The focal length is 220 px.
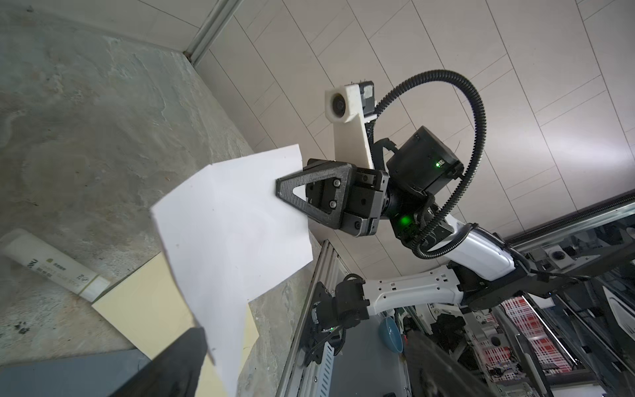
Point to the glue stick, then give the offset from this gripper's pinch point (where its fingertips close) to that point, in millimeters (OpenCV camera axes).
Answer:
[51, 265], offset (-272, 2, 143)

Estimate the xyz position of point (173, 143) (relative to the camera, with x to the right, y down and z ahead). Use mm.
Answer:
(-283, -136, 473)

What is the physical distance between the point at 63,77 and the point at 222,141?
30.0 centimetres

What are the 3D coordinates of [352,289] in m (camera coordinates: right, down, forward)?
(0.107, 0.171, 0.516)

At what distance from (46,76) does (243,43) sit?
484mm

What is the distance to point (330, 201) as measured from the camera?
235mm

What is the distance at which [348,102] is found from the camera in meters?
0.21

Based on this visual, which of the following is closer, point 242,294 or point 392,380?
point 242,294

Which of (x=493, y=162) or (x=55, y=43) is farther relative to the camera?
(x=493, y=162)

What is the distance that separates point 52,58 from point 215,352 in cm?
51.6

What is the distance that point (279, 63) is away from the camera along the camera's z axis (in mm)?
670

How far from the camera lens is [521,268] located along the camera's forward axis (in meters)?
0.38

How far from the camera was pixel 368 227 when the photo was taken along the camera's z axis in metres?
0.23

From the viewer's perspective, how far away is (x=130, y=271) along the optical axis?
309mm

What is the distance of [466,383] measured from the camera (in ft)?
0.23

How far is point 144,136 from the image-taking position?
424 millimetres

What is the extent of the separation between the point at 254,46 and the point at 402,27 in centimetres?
41.8

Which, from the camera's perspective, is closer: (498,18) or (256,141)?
(498,18)
